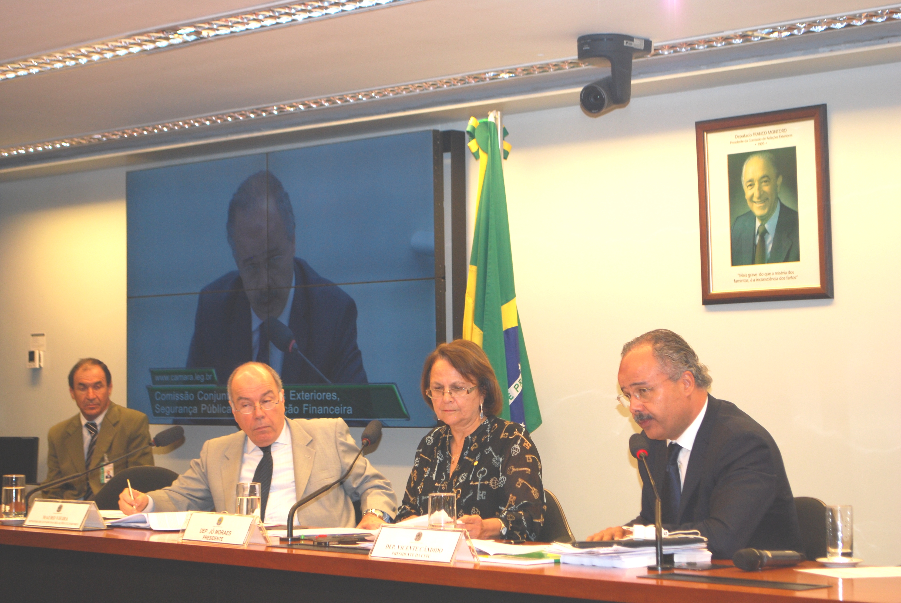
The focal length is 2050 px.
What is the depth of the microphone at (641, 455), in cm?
454.7
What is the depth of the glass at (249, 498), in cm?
565.8
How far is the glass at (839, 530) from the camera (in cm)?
448.3
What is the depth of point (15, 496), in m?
6.128
